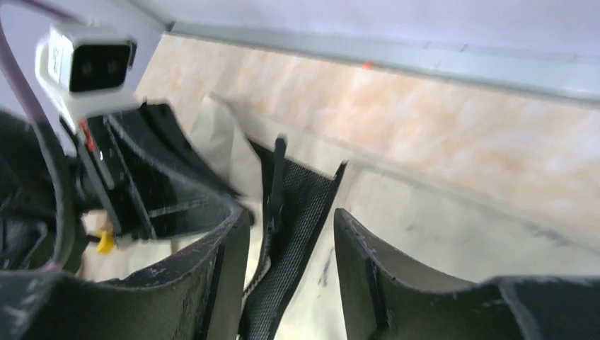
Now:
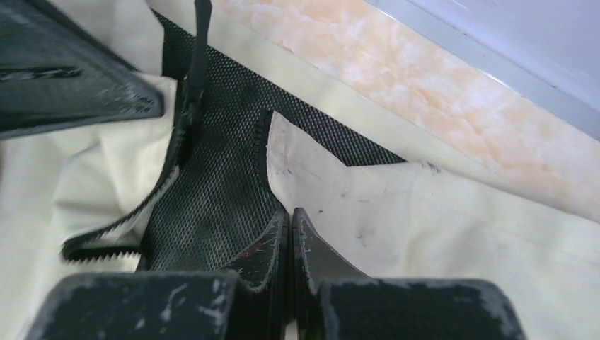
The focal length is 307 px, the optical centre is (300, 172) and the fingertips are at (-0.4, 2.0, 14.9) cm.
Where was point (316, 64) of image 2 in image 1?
[366, 149]
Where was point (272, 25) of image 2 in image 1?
[328, 124]
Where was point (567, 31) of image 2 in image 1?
out of view
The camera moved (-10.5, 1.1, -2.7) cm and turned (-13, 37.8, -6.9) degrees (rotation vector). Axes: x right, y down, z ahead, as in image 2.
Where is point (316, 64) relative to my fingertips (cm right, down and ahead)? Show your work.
In image 1: (366, 149)
Lens distortion: small
Corrected for the turn = (366, 149) rotated by (13, -37.8, 6.9) degrees = (158, 64)
Disparity in x = 158 - 316 = -158 px
Pixels from centre = 158 - 300 = -142 px
Depth = (focal length × move right - pixels from centre × move ahead) / disparity = (307 × (-10.5) - (-142) × (-2.7)) / (-158) = (-3223.5 - 383.4) / (-158) = -3606.9 / (-158) = 22.8 cm
Right of the camera = (x - centre x) × depth / focal length = (316 - 300) × 22.8 / 307 = 1.2 cm
Down from the camera = (y - centre y) × depth / focal length = (64 - 172) × 22.8 / 307 = -8.0 cm
Offset = (right, down, depth) - fingertips = (1.2, -8.0, 22.8) - (-0.4, 2.0, 14.9) = (1.6, -10.0, 7.9) cm
Would closing now pinch that exact spot? no
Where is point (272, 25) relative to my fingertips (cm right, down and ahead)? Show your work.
In image 1: (328, 124)
Lens distortion: small
Corrected for the turn = (328, 124) rotated by (13, -37.8, 6.9) degrees = (110, 20)
Disparity in x = 110 - 272 = -162 px
Pixels from centre = 110 - 300 = -190 px
Depth = (focal length × move right - pixels from centre × move ahead) / disparity = (307 × (-10.5) - (-190) × (-2.7)) / (-162) = (-3223.5 - 513) / (-162) = -3736.5 / (-162) = 23.1 cm
Right of the camera = (x - centre x) × depth / focal length = (272 - 300) × 23.1 / 307 = -2.1 cm
Down from the camera = (y - centre y) × depth / focal length = (25 - 172) × 23.1 / 307 = -11.1 cm
Offset = (right, down, depth) - fingertips = (-2.1, -11.1, 23.1) - (-0.4, 2.0, 14.9) = (-1.7, -13.1, 8.2) cm
Would closing now pinch that exact spot? no
